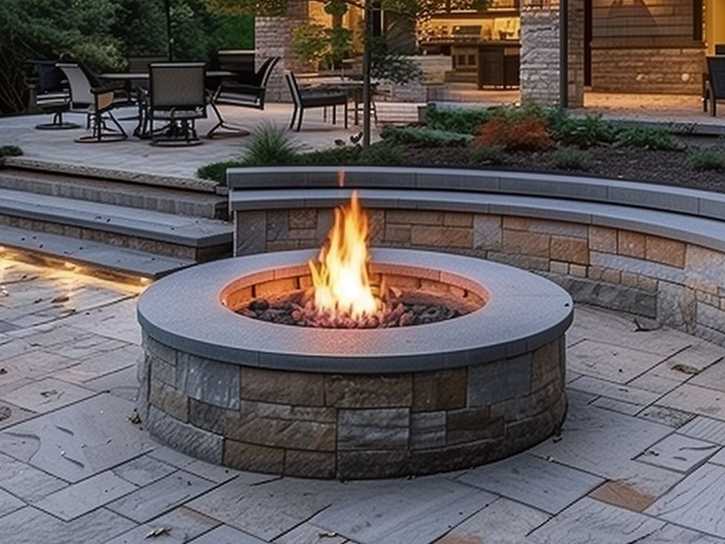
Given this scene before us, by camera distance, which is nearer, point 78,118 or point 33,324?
point 33,324

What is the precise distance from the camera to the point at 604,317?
21.2 feet

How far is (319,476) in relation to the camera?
406 cm

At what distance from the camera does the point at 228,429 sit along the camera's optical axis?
4.18 m

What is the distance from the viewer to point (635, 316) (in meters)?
6.40

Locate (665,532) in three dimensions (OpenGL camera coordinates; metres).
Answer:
(1.00, -0.86, -3.59)

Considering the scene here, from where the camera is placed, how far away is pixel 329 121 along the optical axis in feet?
44.1

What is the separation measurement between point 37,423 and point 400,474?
1.68 m

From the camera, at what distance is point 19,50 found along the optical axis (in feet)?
55.2

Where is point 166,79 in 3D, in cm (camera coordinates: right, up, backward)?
(-193, 190, -1064)

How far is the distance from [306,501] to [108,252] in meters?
4.61

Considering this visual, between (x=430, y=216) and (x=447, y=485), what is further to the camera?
(x=430, y=216)

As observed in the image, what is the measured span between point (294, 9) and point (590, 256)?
36.5ft

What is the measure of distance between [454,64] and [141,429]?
13.8 metres

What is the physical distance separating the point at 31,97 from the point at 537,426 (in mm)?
14233

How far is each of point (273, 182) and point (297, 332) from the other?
3.50 m

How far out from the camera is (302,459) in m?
4.08

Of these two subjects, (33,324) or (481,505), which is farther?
(33,324)

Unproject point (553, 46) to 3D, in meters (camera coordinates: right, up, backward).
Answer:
(2.28, 2.70, -12.95)

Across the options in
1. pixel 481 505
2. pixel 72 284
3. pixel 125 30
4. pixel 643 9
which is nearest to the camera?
pixel 481 505

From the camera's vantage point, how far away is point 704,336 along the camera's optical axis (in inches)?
234

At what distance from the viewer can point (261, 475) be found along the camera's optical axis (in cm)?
411

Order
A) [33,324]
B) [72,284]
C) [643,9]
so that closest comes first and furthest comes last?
[33,324]
[72,284]
[643,9]
